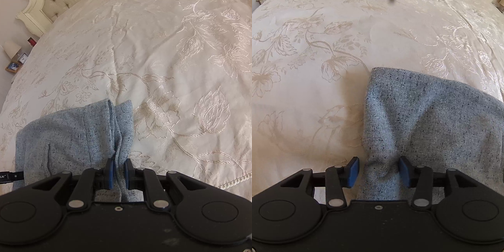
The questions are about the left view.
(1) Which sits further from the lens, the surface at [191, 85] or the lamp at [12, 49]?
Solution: the lamp at [12, 49]
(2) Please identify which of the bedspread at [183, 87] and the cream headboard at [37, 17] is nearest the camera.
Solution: the bedspread
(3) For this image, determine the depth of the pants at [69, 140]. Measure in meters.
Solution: 0.172 metres
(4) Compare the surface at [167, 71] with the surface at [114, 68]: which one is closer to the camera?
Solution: the surface at [167, 71]
